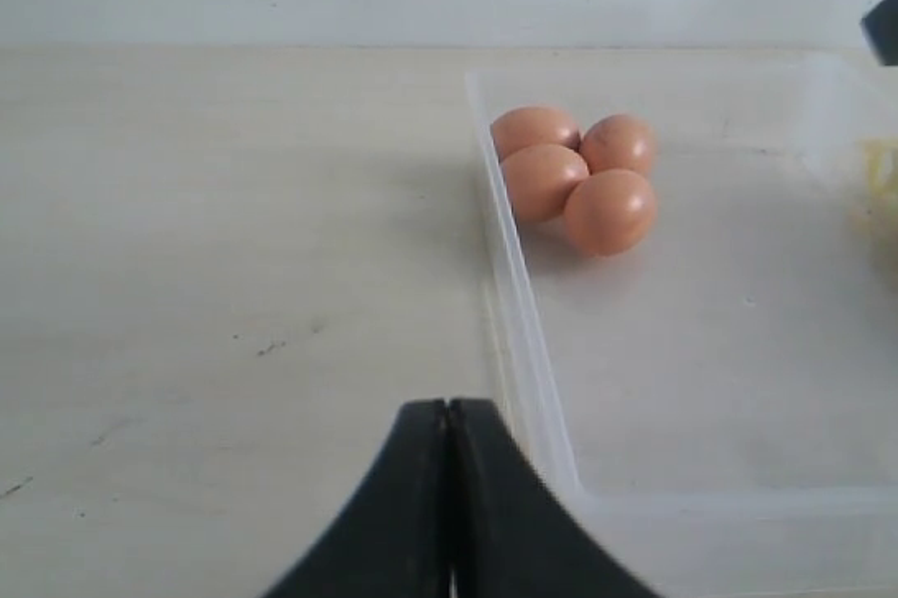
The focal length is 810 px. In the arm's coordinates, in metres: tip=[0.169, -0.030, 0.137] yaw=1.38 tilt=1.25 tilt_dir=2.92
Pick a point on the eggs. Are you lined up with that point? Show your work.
Eggs: pixel (573, 184)
Where the gripper would land if lowered straight down: below the image
Error right in the image ≈ 0.079 m
Error up in the image ≈ 0.265 m
Image right, in the arm's axes = (cos(yaw), sin(yaw)) = (cos(1.38), sin(1.38)) = (0.190, 0.982)
Image up, in the arm's axes = (-sin(yaw), cos(yaw)) = (-0.982, 0.190)
Move = error right · image right + error up · image up = 0.079 · (0.190, 0.982) + 0.265 · (-0.982, 0.190) = (-0.245, 0.128) m
Target = tip + move = (0.169, -0.030) + (-0.245, 0.128) = (-0.076, 0.098) m
Distance to move = √((-0.245)² + 0.128²) = 0.276 m
Lined up (within 0.02 m)? 0.276 ≥ 0.02, so no
